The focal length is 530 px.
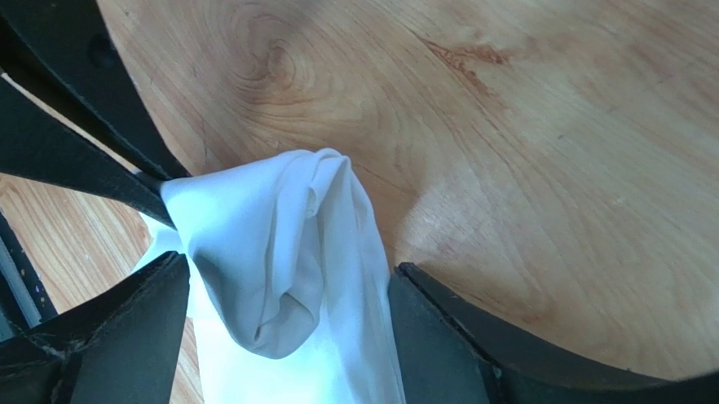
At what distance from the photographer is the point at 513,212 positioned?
0.143 meters

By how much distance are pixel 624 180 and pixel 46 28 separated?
5.11 inches

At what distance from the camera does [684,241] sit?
126mm

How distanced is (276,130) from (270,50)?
0.092ft

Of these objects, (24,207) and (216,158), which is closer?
(216,158)

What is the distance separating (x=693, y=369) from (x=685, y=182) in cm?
4.1

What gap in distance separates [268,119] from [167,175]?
4.5 cm

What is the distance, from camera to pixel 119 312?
0.319 ft

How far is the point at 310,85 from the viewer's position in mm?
172

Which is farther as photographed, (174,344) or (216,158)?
(216,158)

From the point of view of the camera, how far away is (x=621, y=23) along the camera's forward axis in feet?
0.434

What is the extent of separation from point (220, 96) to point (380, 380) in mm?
114

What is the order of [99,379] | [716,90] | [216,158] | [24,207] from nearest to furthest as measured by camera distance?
[99,379] < [716,90] < [216,158] < [24,207]

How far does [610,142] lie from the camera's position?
0.133 metres

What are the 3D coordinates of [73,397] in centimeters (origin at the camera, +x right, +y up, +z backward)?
(-4.2, -2.9, -7.2)

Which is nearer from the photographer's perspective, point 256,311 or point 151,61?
point 256,311

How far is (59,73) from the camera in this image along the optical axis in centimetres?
10.3

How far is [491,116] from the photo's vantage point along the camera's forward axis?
0.145 meters

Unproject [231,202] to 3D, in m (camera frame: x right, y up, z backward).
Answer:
(-0.034, 0.000, -0.137)

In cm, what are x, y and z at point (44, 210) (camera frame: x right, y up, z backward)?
(-15.8, -0.4, -24.5)

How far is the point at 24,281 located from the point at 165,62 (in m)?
0.155

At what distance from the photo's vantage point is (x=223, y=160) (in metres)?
0.189

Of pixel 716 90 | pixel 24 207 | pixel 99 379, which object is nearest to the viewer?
pixel 99 379
